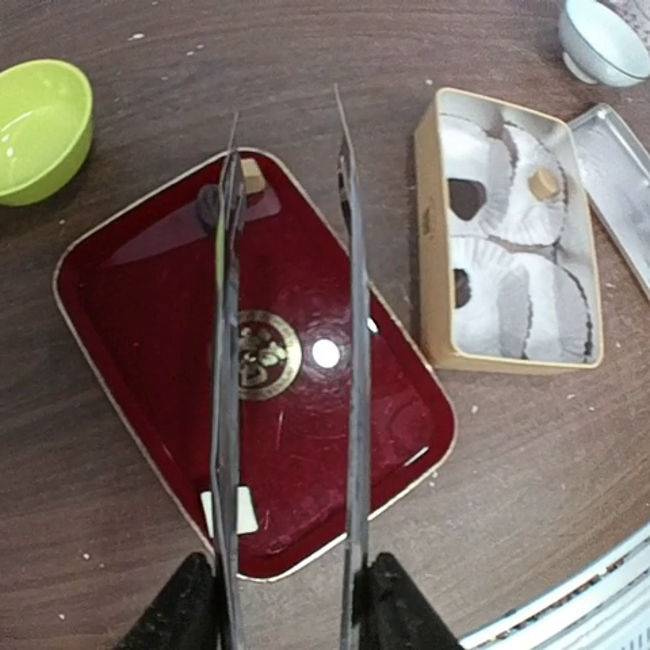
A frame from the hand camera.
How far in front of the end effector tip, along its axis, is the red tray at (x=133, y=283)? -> That'd be 8.1in.
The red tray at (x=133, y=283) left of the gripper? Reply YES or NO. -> YES.
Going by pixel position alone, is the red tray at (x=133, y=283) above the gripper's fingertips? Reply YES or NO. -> YES.
